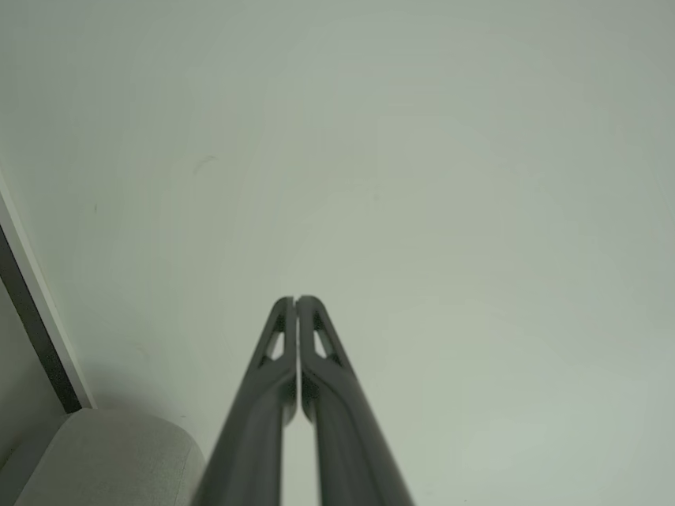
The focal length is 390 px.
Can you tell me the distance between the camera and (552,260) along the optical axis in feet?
2.099

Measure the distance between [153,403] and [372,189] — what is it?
61.7 centimetres

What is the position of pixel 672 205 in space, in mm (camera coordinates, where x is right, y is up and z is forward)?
(486, 68, 608)

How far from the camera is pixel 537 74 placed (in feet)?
1.667

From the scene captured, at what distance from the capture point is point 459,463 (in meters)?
0.896

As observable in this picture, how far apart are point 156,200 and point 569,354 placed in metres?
0.764

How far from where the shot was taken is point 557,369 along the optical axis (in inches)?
29.99

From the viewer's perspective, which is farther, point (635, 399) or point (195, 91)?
point (635, 399)

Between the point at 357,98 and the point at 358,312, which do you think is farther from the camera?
the point at 358,312

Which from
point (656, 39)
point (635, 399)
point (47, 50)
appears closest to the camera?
point (47, 50)

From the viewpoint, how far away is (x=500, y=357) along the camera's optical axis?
0.738 m

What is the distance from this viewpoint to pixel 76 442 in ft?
1.828

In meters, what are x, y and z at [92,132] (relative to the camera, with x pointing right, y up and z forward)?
(-0.324, 0.163, 0.482)

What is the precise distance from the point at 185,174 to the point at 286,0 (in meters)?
0.247

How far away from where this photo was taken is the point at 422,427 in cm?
82.5

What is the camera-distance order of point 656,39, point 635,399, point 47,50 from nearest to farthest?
point 47,50 → point 656,39 → point 635,399

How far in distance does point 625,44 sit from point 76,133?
696 millimetres

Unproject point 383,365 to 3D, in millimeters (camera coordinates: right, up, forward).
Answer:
(86, -213, 727)

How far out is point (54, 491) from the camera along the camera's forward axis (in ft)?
1.586

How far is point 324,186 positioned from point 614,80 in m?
0.381

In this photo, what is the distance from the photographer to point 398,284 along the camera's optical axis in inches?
25.28

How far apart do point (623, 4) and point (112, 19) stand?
23.15 inches
